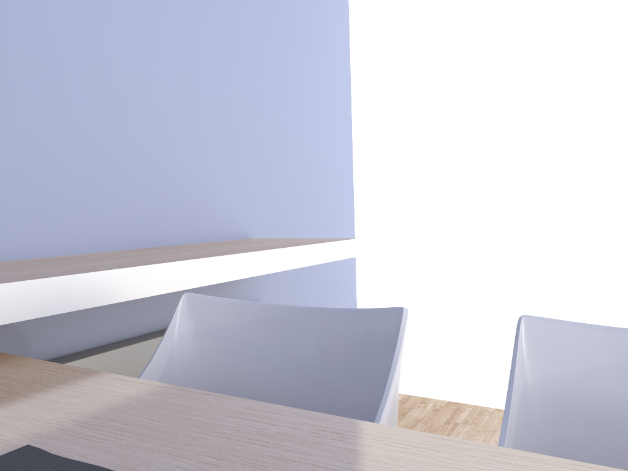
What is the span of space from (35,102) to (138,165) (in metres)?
0.34

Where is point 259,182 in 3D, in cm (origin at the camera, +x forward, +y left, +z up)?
(213, 22, 21)

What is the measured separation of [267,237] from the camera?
2176 millimetres

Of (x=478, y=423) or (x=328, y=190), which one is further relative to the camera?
(x=328, y=190)

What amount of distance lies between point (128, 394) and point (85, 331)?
2.93ft

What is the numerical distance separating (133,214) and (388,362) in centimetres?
106

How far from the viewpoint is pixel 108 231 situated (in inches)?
60.1

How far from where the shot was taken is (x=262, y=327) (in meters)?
0.96

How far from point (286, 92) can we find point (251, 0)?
38 centimetres

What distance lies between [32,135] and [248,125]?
0.88 meters

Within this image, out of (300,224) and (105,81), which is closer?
(105,81)

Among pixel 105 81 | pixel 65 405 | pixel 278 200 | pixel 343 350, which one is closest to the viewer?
pixel 65 405

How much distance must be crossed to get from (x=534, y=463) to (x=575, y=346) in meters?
0.28

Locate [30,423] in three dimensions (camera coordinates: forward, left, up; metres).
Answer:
(0.58, 0.30, -0.20)

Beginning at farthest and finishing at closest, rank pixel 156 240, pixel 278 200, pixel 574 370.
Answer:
1. pixel 278 200
2. pixel 156 240
3. pixel 574 370

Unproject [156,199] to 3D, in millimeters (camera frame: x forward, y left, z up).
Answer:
(1679, 486, 111)

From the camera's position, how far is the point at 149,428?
1.81 feet

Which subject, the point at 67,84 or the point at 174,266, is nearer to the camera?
the point at 174,266

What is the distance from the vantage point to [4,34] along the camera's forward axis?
1.28 m

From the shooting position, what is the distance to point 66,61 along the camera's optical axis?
4.65 ft

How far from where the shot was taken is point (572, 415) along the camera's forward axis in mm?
675

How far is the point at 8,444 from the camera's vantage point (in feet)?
1.71

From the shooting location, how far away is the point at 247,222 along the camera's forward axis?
6.78ft
